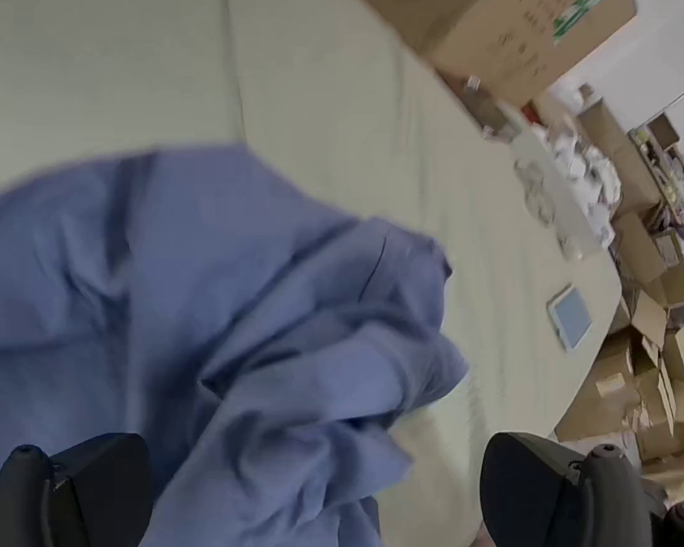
Which one is farther, camera-wise: the spot at 87,143 or the spot at 503,51? Tell me briefly.
The spot at 503,51.
the depth at the spot at 279,60? Tell me briefly.
Close to 32.7 cm.
Depth-wise, the spot at 46,288 or the spot at 218,512: which comes first? Tell me briefly.
The spot at 218,512.
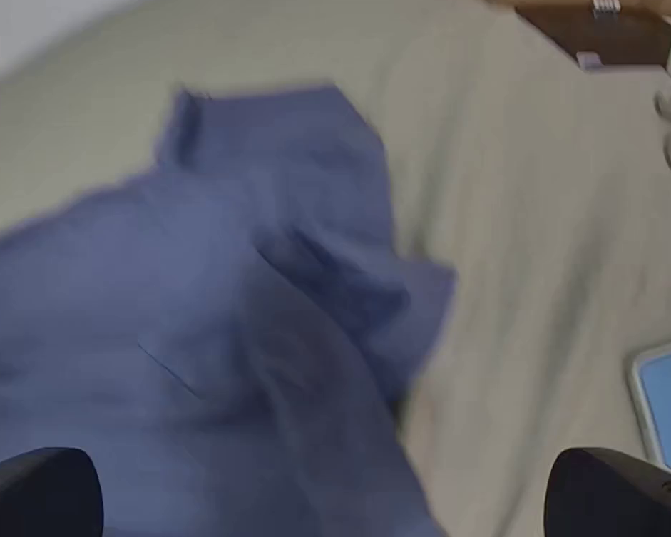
Which one is farther, camera-wise: the spot at 390,162 or the spot at 459,246? Tell me briefly.
The spot at 390,162.
the depth at the spot at 413,211? Tell me briefly.
Close to 29.6 cm.
Depth-wise, the spot at 352,130 or the spot at 669,304: which comes first? Tell me briefly.
The spot at 669,304.
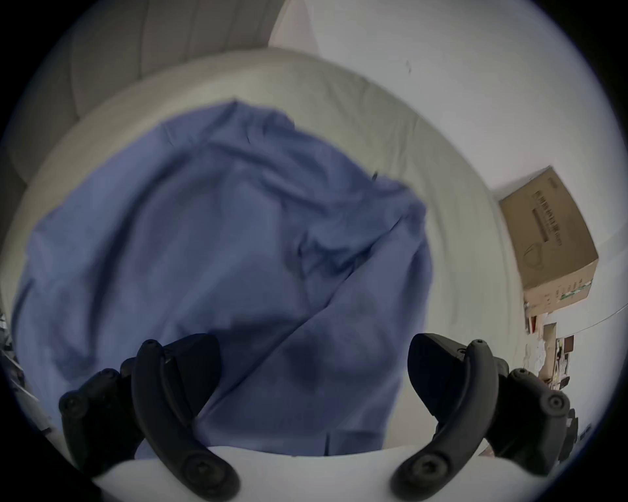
Which one is farther, camera-wise: the spot at 237,295 or the spot at 421,177? Tell me briefly.
The spot at 421,177.
the depth at the spot at 451,144? Tell me briefly.
Close to 64.4 cm.
Depth-wise, the spot at 379,142 or the spot at 411,156: which comes first? Tell me briefly.
The spot at 379,142.
